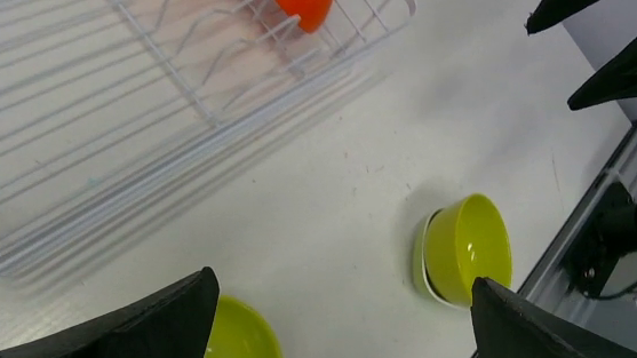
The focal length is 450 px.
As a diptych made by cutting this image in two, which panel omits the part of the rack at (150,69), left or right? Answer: right
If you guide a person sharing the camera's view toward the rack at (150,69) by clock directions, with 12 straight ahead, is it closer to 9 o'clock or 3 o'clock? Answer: 9 o'clock
